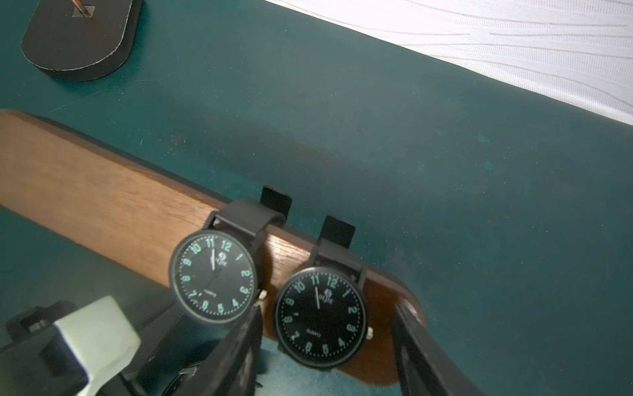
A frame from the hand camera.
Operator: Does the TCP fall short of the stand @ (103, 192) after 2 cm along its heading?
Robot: yes
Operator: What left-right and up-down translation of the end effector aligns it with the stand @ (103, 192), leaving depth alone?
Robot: left by 10.9 cm; up by 4.0 cm
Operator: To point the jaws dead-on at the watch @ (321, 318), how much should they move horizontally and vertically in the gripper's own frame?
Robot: left by 0.1 cm; up by 0.3 cm
